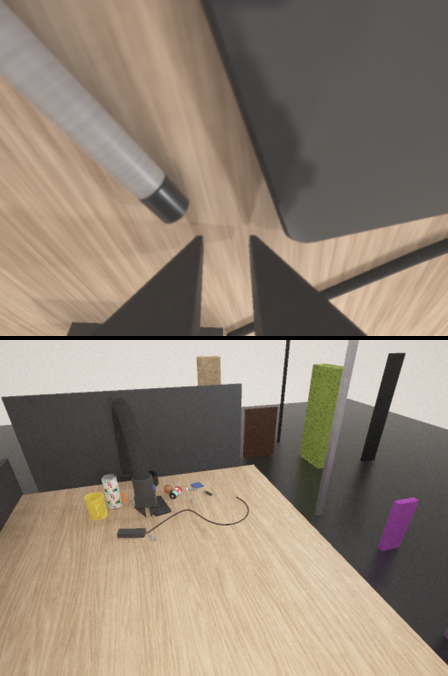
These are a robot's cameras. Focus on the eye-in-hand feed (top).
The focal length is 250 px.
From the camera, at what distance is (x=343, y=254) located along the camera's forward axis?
4.44 inches

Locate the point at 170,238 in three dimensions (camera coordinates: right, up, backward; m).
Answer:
(-0.022, -0.029, -0.105)

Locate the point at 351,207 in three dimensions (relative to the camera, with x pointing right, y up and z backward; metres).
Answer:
(0.041, -0.013, -0.082)

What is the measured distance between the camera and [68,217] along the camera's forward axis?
0.318 ft

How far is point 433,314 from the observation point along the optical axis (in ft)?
0.50

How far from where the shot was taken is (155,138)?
76mm

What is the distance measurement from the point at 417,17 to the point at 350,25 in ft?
0.04

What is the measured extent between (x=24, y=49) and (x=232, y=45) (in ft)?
0.14

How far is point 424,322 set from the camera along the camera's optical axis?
0.16m

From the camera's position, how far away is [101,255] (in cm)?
11.2

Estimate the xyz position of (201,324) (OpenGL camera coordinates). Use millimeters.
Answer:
(-14, -98, -159)

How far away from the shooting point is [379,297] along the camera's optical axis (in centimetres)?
13.7

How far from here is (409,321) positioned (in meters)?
0.16

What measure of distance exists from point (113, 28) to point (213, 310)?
0.14 metres

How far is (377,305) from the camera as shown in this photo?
14.4 cm
